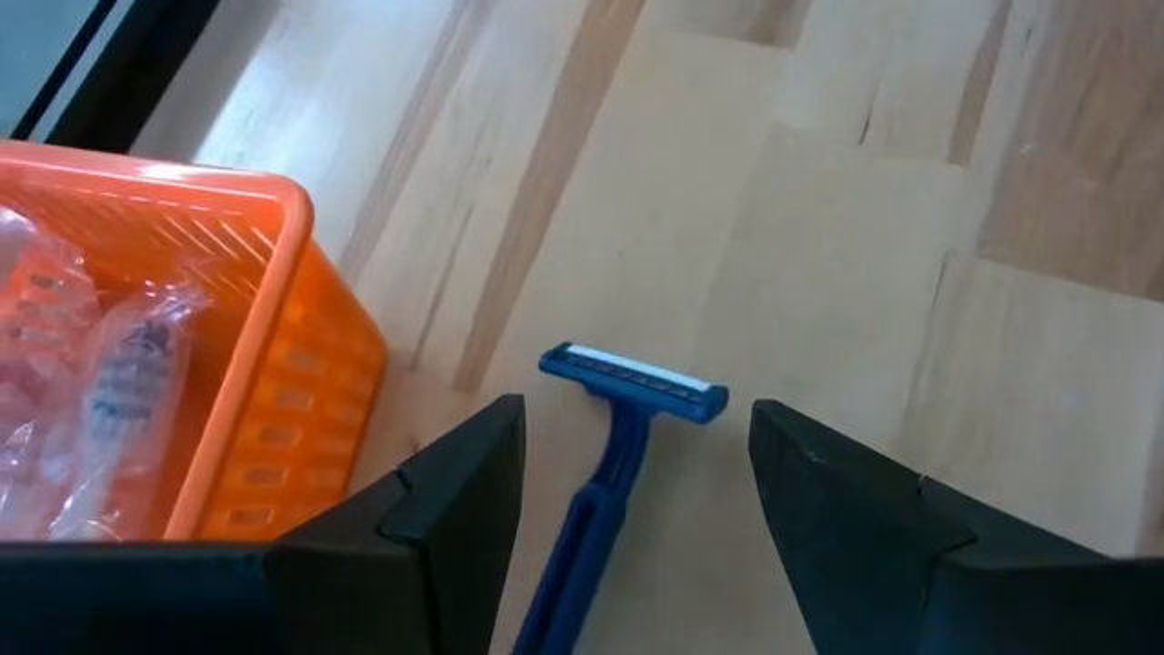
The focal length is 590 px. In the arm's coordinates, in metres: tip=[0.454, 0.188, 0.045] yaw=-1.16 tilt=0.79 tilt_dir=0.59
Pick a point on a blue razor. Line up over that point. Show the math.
Blue razor: pixel (610, 477)
Going straight down, the gripper lands at: (650, 459)
Error right in the picture ≈ -0.008 m
Error up in the picture ≈ -0.004 m
Picture right, in the arm's axes = (cos(yaw), sin(yaw)) = (cos(-1.16), sin(-1.16)) = (0.399, -0.917)
Picture up, in the arm's axes = (-sin(yaw), cos(yaw)) = (0.917, 0.399)
Move = error right × picture right + error up × picture up = -0.008 × (0.399, -0.917) + (-0.004) × (0.917, 0.399) = (-0.007, 0.006) m
Target = tip + move = (0.454, 0.188) + (-0.007, 0.006) = (0.447, 0.194) m
Distance to move = √((-0.007)² + 0.006²) = 0.009 m
Already lined up (within 0.02 m)? 0.009 < 0.02, so yes
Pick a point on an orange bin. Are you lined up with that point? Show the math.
Orange bin: pixel (173, 346)
Going straight down, the gripper lands at: (650, 459)
Error right in the picture ≈ -0.116 m
Error up in the picture ≈ 0.030 m
Picture right, in the arm's axes = (cos(yaw), sin(yaw)) = (cos(-1.16), sin(-1.16)) = (0.399, -0.917)
Picture up, in the arm's axes = (-sin(yaw), cos(yaw)) = (0.917, 0.399)
Move = error right × picture right + error up × picture up = -0.116 × (0.399, -0.917) + 0.030 × (0.917, 0.399) = (-0.019, 0.118) m
Target = tip + move = (0.454, 0.188) + (-0.019, 0.118) = (0.435, 0.306) m
Distance to move = √((-0.019)² + 0.118²) = 0.120 m
Lined up (within 0.02 m)? 0.120 ≥ 0.02, so no
